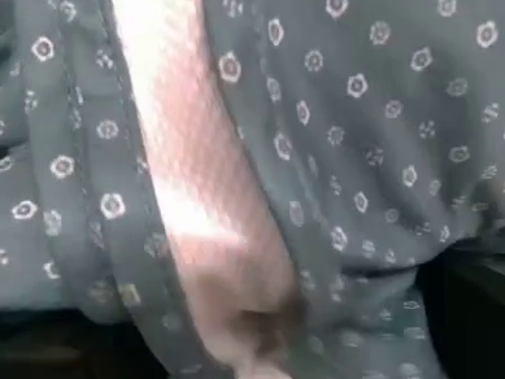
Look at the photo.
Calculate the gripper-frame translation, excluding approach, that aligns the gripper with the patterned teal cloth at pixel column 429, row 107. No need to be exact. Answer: In the wrist camera view, aligning the jaws with the patterned teal cloth at pixel column 429, row 107 takes a move of 2 cm right and 4 cm up.
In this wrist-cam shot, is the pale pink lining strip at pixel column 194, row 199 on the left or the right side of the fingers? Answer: To grasp the pale pink lining strip at pixel column 194, row 199, the jaws have to slide left.
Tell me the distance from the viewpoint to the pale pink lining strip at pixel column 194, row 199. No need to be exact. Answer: The depth at the pale pink lining strip at pixel column 194, row 199 is 7 cm.
